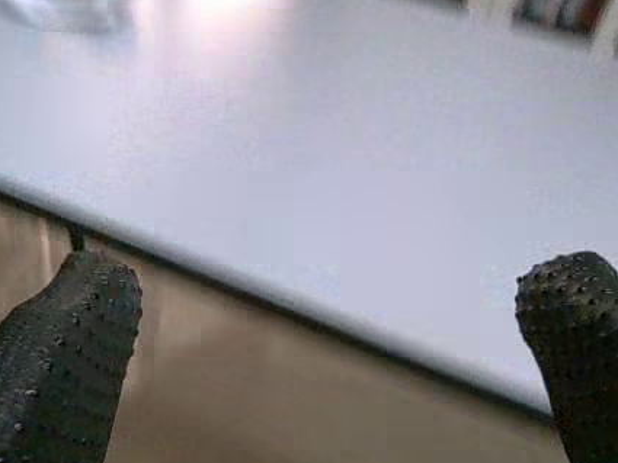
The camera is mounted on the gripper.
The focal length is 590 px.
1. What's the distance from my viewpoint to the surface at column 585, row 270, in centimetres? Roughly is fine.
I'd estimate 9 cm.
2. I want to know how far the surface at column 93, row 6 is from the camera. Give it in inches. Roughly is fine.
Estimated at 16 in.
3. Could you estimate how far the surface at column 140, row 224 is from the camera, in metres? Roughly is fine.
It's roughly 0.24 m from the lens.
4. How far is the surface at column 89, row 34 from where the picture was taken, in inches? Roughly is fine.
The depth is 15 in.
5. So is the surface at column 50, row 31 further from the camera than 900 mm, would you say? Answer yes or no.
No.
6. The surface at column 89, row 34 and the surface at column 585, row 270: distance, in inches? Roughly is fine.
About 15 in apart.
